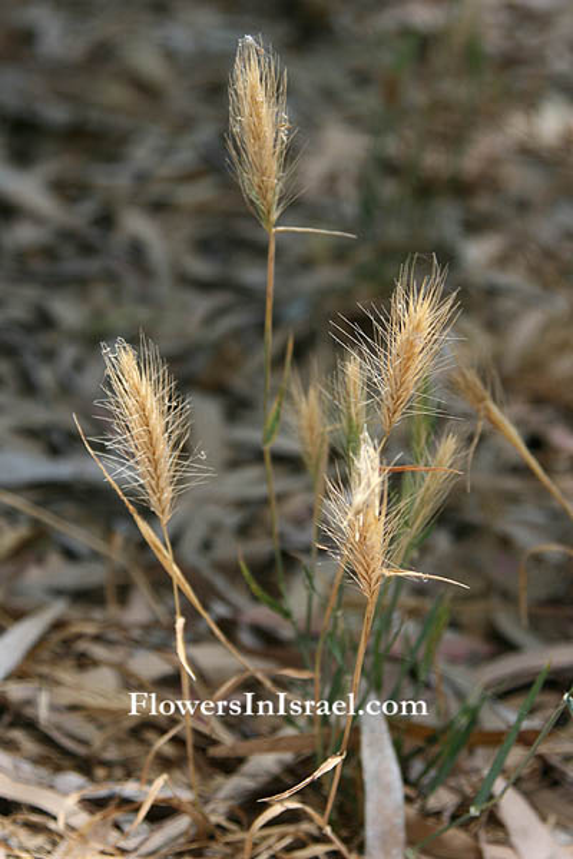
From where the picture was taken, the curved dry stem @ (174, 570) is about 48.9 cm away.
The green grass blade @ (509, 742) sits 51.0 cm from the camera.
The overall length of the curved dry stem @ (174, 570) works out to 11.7 cm.
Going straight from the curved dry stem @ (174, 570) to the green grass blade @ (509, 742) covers 13.3 cm.
